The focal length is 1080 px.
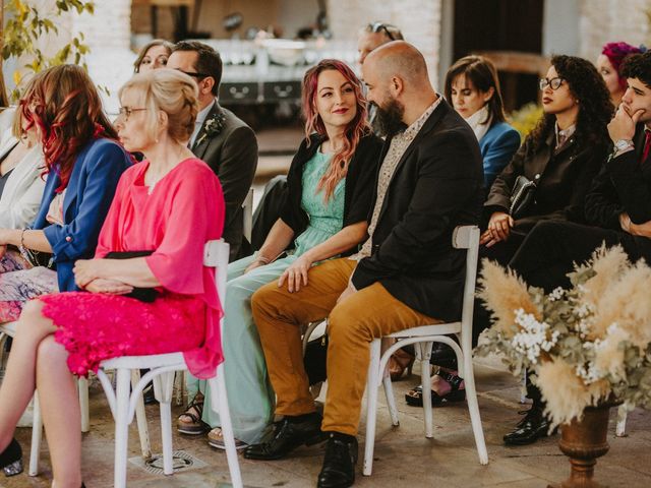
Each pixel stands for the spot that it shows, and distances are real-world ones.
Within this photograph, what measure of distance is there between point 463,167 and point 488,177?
1.23 metres

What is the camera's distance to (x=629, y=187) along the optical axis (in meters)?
4.15

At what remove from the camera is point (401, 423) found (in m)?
4.44

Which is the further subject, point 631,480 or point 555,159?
point 555,159

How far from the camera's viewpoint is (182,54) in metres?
4.75

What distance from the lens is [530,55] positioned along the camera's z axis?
13.2 metres

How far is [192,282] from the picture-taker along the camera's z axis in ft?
11.0

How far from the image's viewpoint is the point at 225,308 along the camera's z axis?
13.4 feet

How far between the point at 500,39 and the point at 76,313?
1190 cm

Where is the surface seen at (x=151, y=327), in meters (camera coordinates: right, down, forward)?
(-0.54, 0.26, 3.33)

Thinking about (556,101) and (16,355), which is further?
(556,101)

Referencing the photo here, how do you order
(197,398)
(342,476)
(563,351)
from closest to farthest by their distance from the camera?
(563,351)
(342,476)
(197,398)

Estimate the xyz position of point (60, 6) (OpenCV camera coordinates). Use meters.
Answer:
(-1.35, -1.21, 5.53)

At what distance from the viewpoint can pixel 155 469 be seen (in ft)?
12.7

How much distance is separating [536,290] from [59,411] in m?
1.48

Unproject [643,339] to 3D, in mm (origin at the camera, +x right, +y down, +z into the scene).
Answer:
(866, 259, 2947)

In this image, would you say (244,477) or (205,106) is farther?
(205,106)

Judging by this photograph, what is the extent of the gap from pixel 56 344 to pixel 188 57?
6.04 feet

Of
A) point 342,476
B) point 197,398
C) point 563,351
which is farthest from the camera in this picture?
point 197,398

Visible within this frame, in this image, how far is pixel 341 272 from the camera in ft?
13.4

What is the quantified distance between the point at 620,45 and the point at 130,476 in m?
3.19

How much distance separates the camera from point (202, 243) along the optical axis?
11.1ft

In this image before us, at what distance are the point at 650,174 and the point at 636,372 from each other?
4.57 feet
